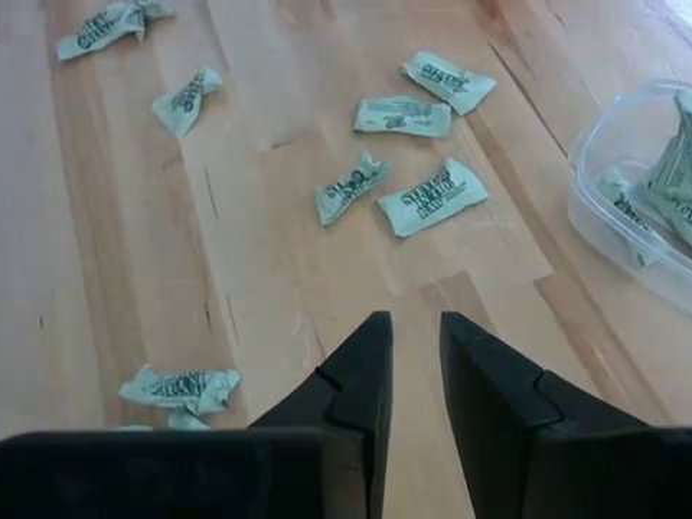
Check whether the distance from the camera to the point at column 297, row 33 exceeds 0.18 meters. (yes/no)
yes

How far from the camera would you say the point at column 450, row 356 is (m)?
0.096

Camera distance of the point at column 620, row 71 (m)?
0.295

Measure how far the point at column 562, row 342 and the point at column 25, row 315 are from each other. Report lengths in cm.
29.6

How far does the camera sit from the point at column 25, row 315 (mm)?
279

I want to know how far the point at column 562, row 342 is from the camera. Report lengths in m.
0.232

